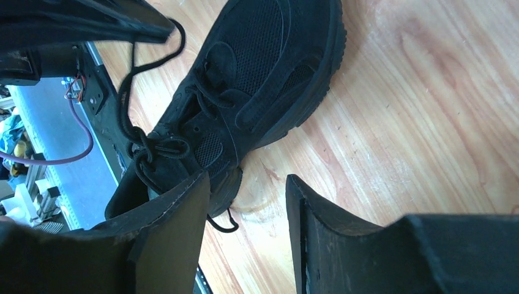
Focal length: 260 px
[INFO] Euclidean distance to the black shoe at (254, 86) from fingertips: 6 cm.
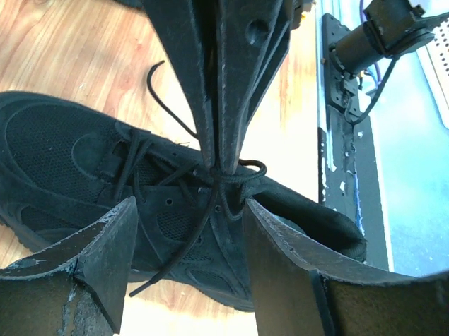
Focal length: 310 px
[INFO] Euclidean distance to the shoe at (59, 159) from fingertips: 8 cm.
